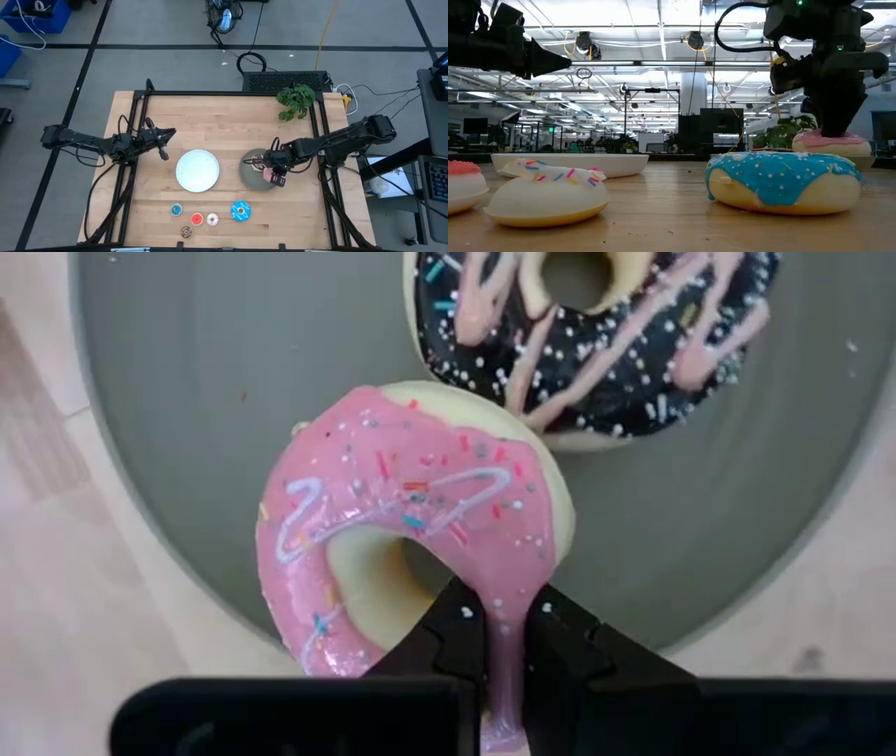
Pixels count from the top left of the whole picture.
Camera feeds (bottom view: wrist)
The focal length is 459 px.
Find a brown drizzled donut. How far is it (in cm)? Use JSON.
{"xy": [588, 336], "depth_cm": 10.1}
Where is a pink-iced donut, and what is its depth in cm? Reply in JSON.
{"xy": [406, 518], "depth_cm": 9.4}
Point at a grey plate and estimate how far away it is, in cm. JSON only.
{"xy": [182, 406], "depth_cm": 14.0}
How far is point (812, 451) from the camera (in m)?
0.110
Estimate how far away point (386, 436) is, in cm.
9.6
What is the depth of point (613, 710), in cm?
5.1
